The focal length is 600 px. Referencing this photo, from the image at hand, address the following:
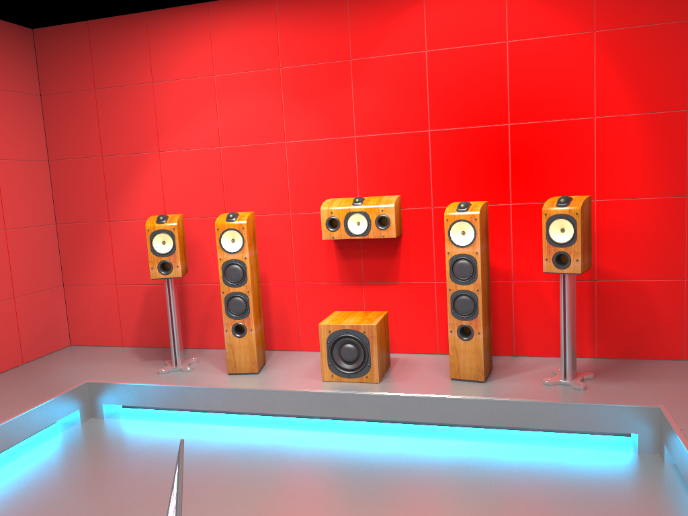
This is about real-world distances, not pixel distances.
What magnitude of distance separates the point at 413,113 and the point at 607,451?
2.28 meters

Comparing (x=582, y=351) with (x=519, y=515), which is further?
(x=582, y=351)

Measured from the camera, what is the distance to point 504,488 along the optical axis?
2772mm

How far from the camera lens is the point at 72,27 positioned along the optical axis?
14.7ft

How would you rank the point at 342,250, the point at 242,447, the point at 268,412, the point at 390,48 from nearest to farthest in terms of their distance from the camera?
1. the point at 242,447
2. the point at 268,412
3. the point at 390,48
4. the point at 342,250

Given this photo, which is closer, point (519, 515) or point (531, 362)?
point (519, 515)

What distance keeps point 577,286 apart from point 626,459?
113 cm

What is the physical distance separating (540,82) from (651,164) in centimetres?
82

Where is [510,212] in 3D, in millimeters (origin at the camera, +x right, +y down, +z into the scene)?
(1066, -290, 3804)

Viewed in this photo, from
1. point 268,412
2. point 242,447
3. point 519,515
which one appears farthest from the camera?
point 268,412

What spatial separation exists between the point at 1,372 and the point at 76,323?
726mm

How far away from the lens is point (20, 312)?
4.40 meters

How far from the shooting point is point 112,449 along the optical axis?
3437 millimetres

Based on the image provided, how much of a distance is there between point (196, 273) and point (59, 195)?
1.32 metres

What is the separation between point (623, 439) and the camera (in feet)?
10.5

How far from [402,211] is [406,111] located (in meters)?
0.65

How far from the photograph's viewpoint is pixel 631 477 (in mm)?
2801

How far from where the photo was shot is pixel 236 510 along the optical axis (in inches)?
107

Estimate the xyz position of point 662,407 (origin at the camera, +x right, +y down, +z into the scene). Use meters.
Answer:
(1.58, 0.74, 2.96)

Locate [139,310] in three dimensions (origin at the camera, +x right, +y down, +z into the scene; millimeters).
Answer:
(-1600, 407, 4661)

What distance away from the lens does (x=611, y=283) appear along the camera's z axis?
12.1 ft

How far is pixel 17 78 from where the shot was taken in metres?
4.42
